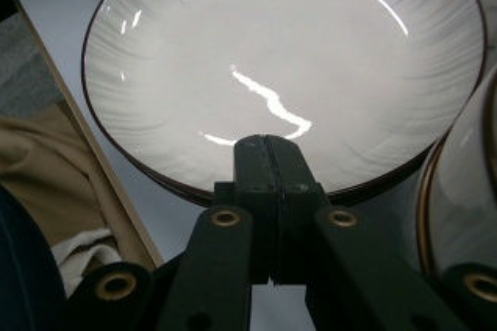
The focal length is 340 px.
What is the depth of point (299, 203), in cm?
8.1
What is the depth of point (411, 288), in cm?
5.3
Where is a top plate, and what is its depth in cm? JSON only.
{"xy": [314, 50], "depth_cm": 19.2}
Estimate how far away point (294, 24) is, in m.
0.202
